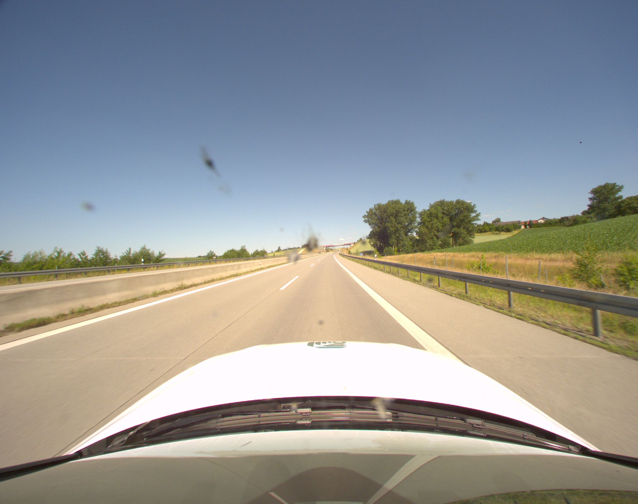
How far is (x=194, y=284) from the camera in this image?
38.1 feet

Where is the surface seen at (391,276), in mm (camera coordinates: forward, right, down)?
(14547, 4125, 1586)

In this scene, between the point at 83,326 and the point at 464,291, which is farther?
the point at 464,291

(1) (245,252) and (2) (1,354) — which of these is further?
(1) (245,252)

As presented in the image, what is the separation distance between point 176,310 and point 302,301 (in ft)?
11.5

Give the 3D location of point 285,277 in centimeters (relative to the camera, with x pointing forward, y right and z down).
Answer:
(1534, -242, 169)

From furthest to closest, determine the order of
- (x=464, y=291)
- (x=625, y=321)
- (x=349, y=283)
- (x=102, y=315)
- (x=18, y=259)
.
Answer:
1. (x=18, y=259)
2. (x=349, y=283)
3. (x=464, y=291)
4. (x=102, y=315)
5. (x=625, y=321)

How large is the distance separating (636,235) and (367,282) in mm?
45575

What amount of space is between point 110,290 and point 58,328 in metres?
2.50

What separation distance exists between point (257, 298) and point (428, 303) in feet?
17.7

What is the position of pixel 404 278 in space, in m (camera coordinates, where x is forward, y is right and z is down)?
(13.38, 4.51, 1.55)

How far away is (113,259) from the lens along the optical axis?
28858mm

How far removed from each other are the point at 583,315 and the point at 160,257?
1644 inches

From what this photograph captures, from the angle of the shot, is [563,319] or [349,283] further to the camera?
[349,283]

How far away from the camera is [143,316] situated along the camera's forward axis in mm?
6085

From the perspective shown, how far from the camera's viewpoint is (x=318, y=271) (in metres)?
19.5

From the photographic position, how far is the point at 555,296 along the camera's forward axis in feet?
16.3

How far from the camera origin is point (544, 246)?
37232 mm

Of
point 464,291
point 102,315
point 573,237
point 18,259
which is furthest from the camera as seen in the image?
point 573,237

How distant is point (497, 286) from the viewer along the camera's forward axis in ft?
21.9

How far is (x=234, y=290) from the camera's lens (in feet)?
33.4

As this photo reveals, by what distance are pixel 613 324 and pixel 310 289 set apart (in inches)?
326

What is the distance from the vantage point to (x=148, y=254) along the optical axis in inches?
1312
